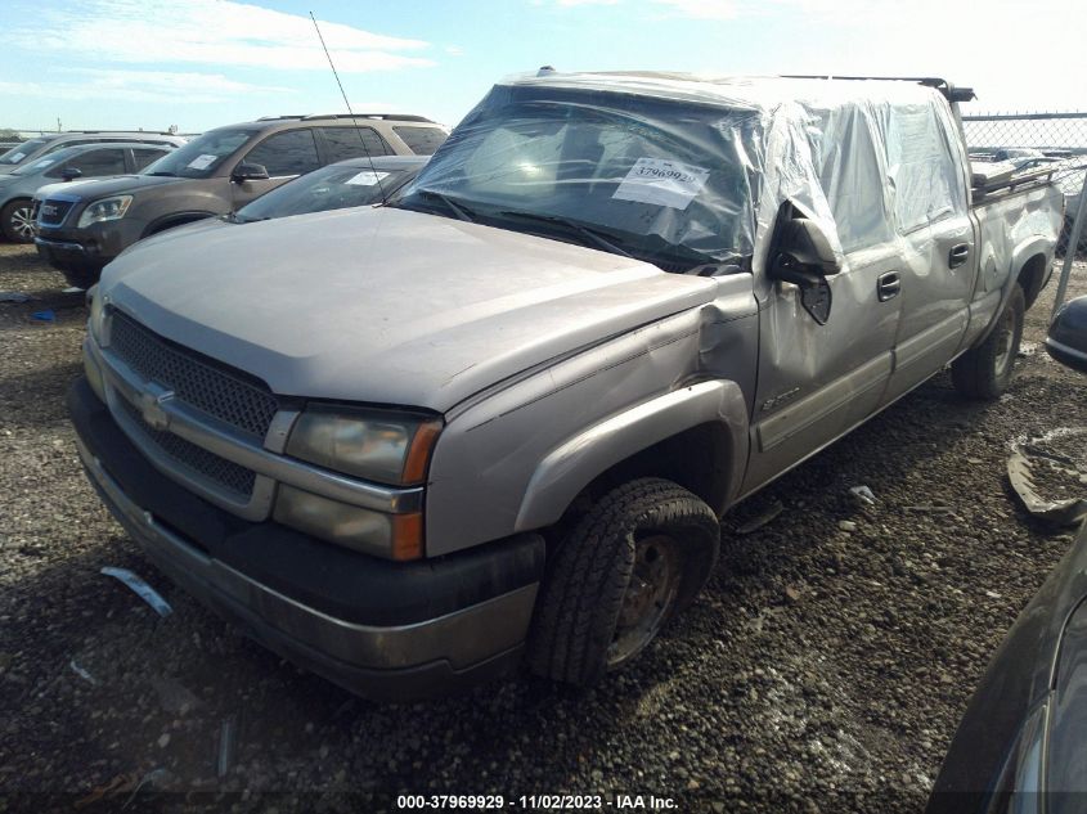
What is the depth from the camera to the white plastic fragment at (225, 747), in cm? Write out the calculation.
Edges: (228, 718), (224, 778)
Actual span across the line of sight ~ 16.8 cm
Apparent span = sqrt((228 - 224)**2 + (778 - 718)**2) = 60 px
Focal length ~ 780 px
Depth = focal length * actual span / apparent span = 780 * 16.8 / 60 = 218.4 cm
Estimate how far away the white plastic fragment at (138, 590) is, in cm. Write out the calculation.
Edges: (104, 566), (171, 614)
Actual span across the line of sight ~ 29.1 cm
Apparent span = sqrt((171 - 104)**2 + (614 - 566)**2) = 82 px
Depth = focal length * actual span / apparent span = 780 * 29.1 / 82 = 276.8 cm
